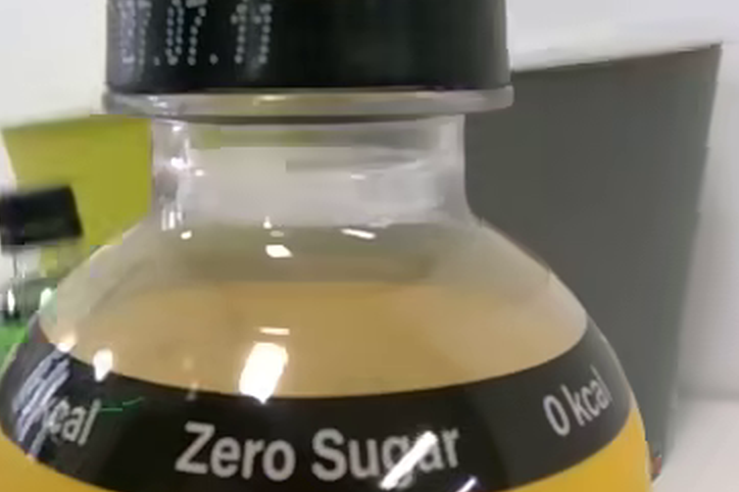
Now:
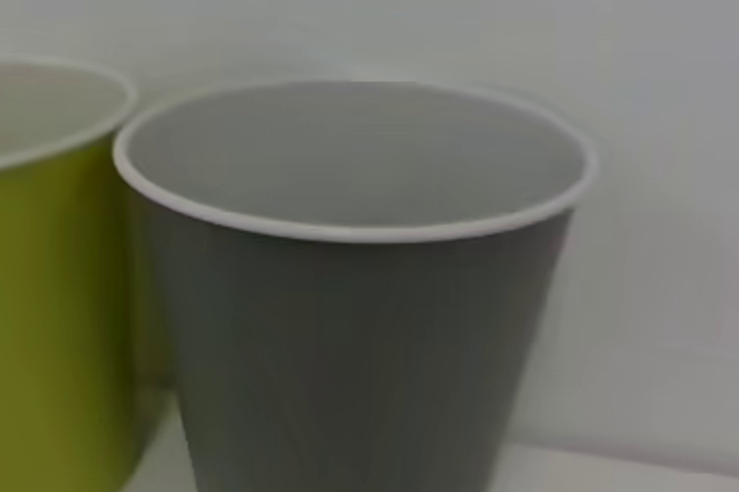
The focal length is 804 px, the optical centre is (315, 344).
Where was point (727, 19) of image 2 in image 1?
out of view
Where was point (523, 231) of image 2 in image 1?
[656, 63]
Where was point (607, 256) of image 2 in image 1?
out of view
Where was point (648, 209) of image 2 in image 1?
out of view
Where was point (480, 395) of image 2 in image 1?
[641, 254]
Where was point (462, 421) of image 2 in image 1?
[625, 282]
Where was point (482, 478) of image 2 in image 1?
[659, 371]
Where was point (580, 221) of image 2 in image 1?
out of view
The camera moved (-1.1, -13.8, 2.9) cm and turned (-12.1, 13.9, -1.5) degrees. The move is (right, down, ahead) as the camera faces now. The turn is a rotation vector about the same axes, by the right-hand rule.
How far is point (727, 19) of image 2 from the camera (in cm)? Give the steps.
Match in image 1: out of view, so can't triangulate
Depth by eye ≈ 37.5 cm
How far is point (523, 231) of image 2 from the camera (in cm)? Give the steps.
Match in image 1: (656, 63)
Lens distortion: small
Without the rotation = (656, 63) rotated by (12.1, -13.9, 1.5) degrees = (474, -109)
Parallax in y = -109 - 231 = -340 px
Pixels from centre = -109 - 344 = -453 px
Depth = (focal length · move down - pixels from centre · move ahead) / parallax = (804 · (-13.8) - (-453) · 2.9) / (-340) = (-11095.2 - (-1313.7)) / (-340) = -9781.5 / (-340) = 28.8 cm
